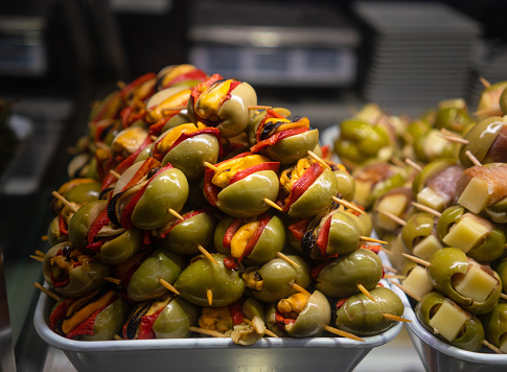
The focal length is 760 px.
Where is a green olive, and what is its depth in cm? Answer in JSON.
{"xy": [210, 282], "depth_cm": 38.1}
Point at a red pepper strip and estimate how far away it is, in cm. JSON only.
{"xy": [137, 198], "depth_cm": 37.8}
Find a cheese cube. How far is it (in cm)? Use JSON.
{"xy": [466, 232], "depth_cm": 41.5}
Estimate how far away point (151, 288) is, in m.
0.384
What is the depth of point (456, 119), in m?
0.545
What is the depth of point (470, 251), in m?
0.418
